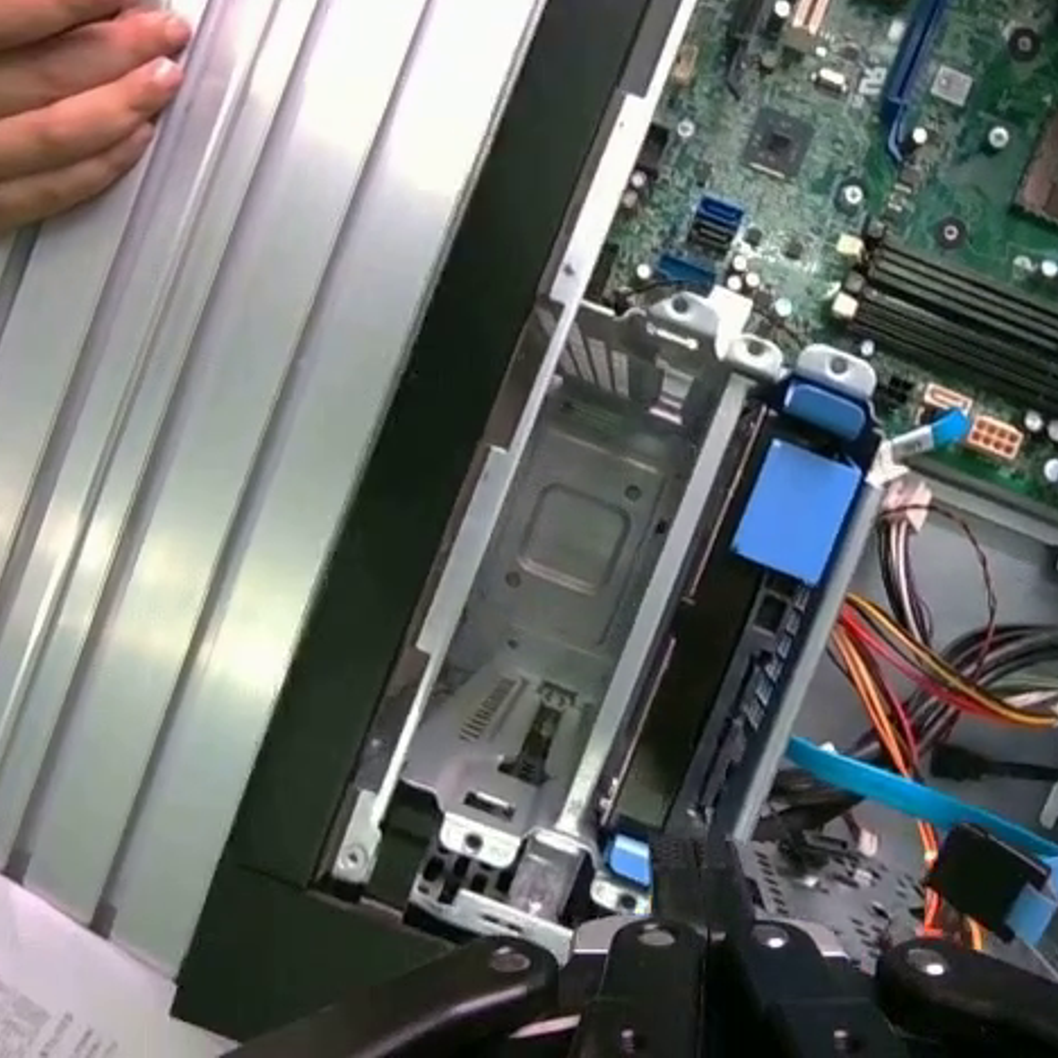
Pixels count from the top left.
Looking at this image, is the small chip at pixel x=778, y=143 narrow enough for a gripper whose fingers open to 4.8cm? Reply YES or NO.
YES

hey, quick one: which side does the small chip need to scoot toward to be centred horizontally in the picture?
left

